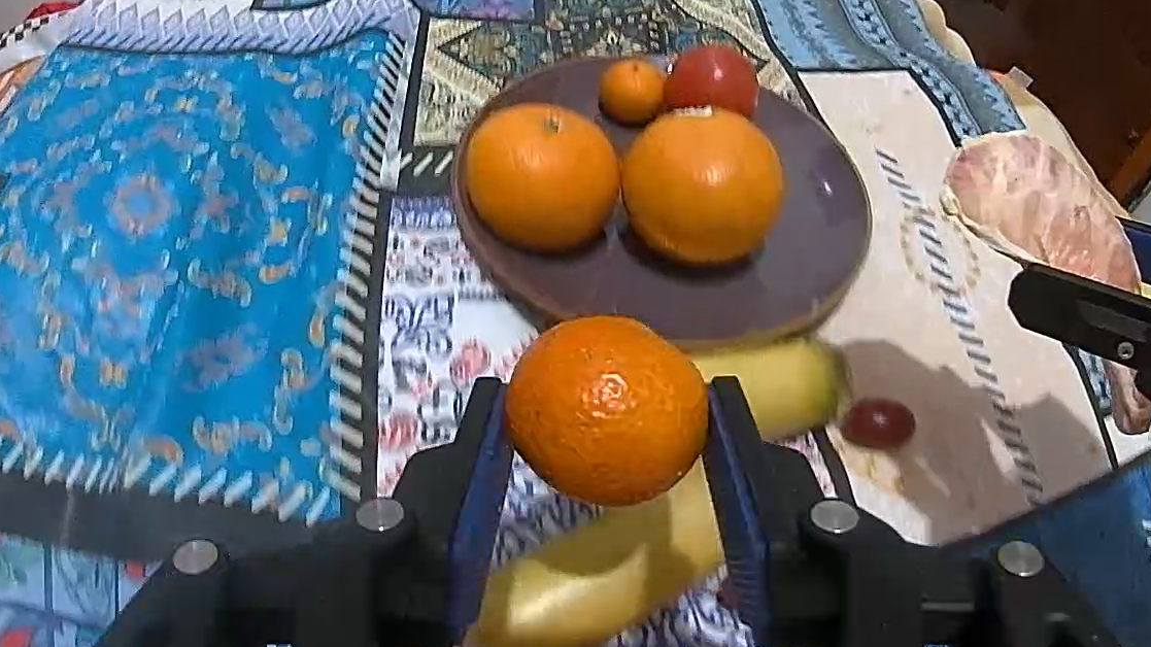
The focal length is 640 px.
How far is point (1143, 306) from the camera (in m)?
0.116
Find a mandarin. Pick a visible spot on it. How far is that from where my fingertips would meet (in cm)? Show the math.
Where the fingertips would meet: pixel (610, 399), depth ~ 13.1 cm
Mandarin: pixel (607, 411), depth ~ 10.0 cm
Forward = object depth - fingertip depth = 10.0 - 13.1 = -3.1 cm
Right of the fingertips ~ 0.0 cm
Down from the fingertips ~ -0.6 cm
Distance = sqrt(forward**2 + right**2 + down**2) = sqrt((-3.1)**2 + 0.0**2 + (-0.6)**2) = 3.2 cm
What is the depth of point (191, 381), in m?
0.197
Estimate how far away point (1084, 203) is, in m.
0.147
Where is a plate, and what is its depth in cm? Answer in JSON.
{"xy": [826, 231], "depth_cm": 28.2}
